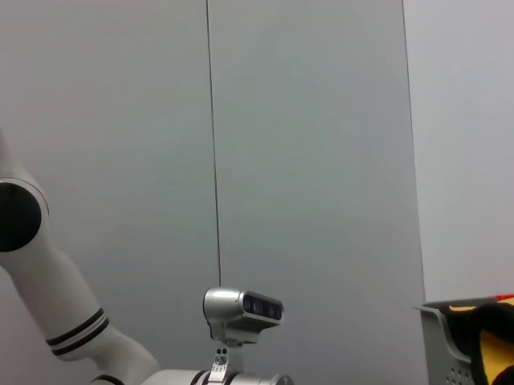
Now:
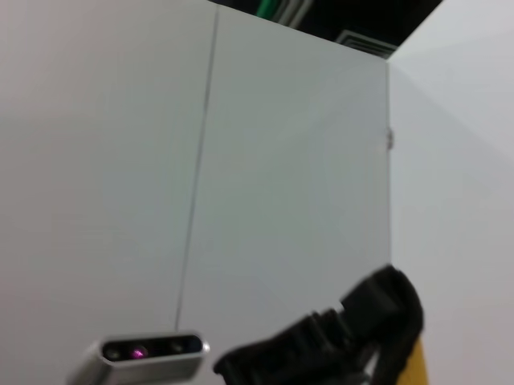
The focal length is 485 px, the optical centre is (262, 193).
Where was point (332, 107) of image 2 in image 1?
out of view
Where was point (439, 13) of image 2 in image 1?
out of view
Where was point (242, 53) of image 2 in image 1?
out of view
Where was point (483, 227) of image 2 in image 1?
[489, 47]
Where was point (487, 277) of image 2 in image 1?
[492, 96]
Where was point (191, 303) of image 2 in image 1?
[216, 156]
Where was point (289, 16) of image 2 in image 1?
out of view
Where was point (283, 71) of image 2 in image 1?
out of view
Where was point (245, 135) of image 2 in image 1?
out of view
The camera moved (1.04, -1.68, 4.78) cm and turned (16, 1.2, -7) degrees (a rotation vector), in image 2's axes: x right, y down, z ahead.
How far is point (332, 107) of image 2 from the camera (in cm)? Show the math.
Match in image 1: out of view, so can't triangulate
Depth by eye ~ 93.6 cm
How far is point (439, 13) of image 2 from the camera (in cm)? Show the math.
Match in image 1: out of view, so can't triangulate
Depth by eye ~ 95.4 cm
